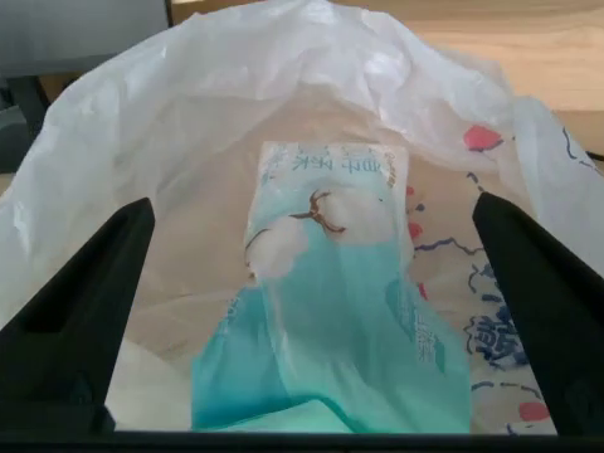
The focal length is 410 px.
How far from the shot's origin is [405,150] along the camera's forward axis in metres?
0.295

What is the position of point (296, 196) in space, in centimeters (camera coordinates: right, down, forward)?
(-0.3, -1.5, 21.1)

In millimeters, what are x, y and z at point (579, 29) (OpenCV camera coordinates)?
(286, -203, 435)

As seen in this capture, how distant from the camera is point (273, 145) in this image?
0.963 feet

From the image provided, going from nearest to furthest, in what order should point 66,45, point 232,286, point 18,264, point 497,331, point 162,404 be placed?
point 18,264 < point 162,404 < point 497,331 < point 232,286 < point 66,45

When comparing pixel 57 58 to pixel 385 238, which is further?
pixel 57 58

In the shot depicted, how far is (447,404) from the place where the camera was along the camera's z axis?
13.8cm

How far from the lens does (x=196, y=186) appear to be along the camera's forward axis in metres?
0.272

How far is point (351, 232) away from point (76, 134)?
124 mm

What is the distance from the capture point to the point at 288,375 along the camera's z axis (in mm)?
144

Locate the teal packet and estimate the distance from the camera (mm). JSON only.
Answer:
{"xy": [325, 340], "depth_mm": 145}

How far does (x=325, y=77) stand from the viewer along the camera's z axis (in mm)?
273

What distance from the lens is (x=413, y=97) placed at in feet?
0.907

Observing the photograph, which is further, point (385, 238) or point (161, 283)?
point (161, 283)

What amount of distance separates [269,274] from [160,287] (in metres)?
0.125

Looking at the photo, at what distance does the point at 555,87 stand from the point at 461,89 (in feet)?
0.924

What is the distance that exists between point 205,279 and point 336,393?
0.156 meters

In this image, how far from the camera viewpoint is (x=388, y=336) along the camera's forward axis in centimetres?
14.9
